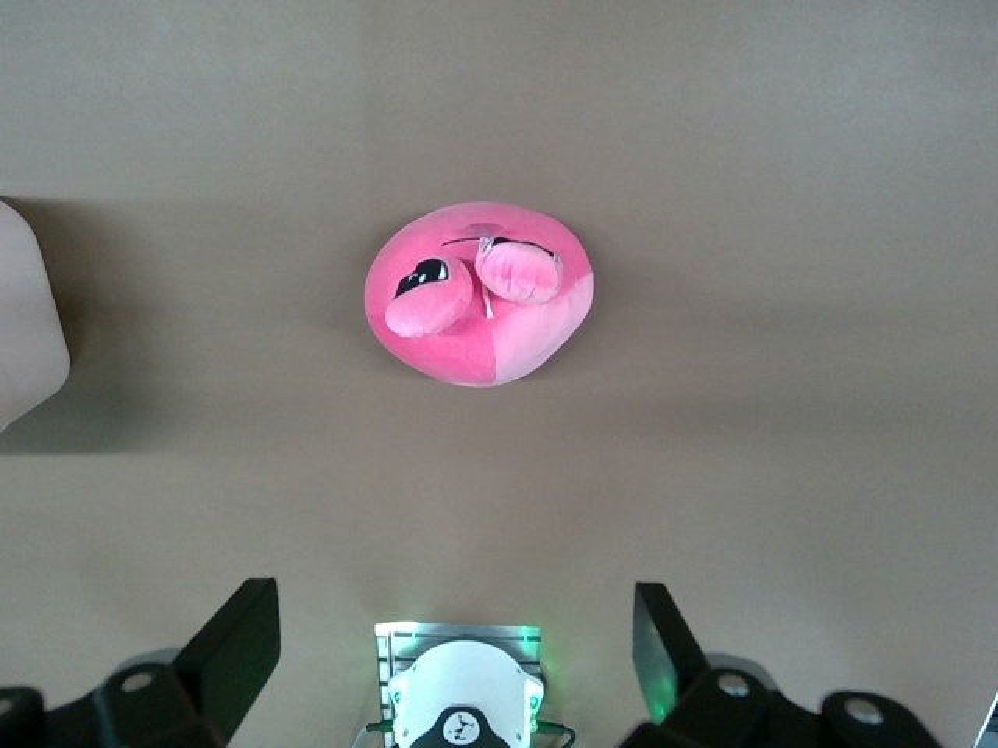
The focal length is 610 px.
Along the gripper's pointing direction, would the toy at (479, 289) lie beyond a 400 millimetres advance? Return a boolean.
False
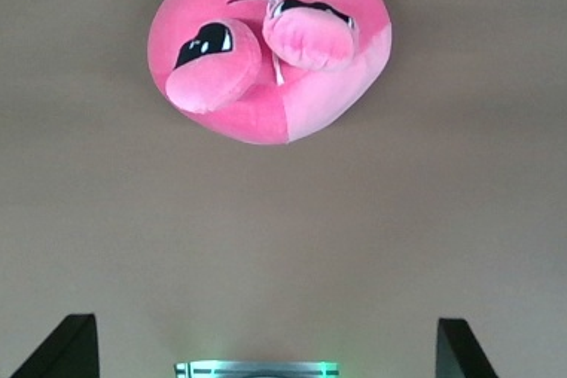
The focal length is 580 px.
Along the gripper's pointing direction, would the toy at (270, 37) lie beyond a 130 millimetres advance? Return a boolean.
True
